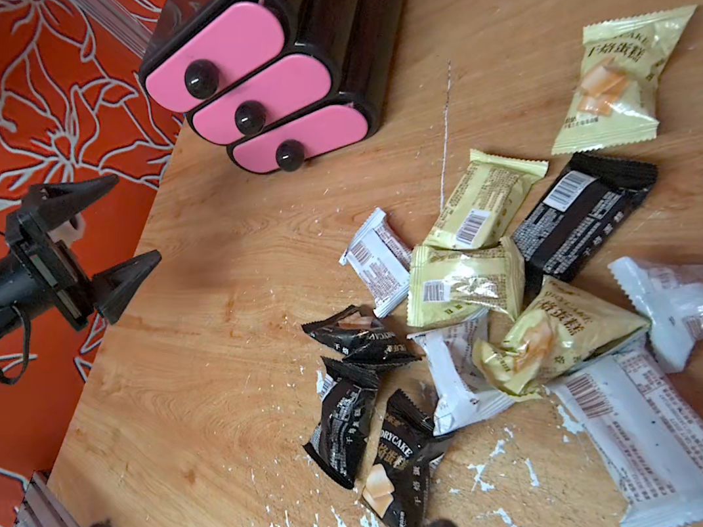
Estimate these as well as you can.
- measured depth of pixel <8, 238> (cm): 32
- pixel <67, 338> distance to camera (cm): 68
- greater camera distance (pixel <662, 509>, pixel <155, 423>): pixel <155, 423>
